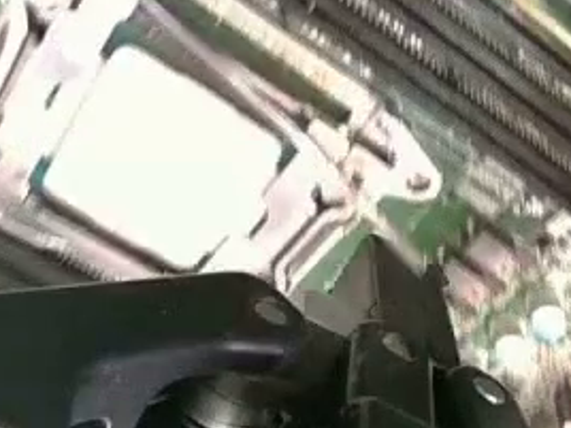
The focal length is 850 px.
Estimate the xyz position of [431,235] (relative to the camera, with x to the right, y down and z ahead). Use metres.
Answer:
(0.034, 0.005, 0.195)

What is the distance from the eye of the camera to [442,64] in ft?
0.56

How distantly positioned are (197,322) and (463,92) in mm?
90

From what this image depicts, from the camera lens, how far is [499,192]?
186mm

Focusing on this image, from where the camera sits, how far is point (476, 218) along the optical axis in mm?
190

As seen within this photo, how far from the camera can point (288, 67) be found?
174mm

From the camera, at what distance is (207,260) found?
200 mm

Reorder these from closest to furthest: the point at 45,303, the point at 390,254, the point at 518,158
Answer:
the point at 45,303 → the point at 390,254 → the point at 518,158

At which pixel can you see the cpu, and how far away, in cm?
[165,158], 18.5 cm

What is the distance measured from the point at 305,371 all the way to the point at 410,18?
80mm

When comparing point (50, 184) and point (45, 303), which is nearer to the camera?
point (45, 303)

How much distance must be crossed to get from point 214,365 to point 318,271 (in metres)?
0.10

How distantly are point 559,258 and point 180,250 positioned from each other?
88 millimetres

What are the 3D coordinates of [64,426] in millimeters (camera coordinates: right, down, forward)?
(-21, 20, 79)

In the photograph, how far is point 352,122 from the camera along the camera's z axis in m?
0.18

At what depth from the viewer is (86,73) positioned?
0.579ft

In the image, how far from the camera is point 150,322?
10.0 cm

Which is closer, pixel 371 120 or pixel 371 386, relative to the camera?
pixel 371 386
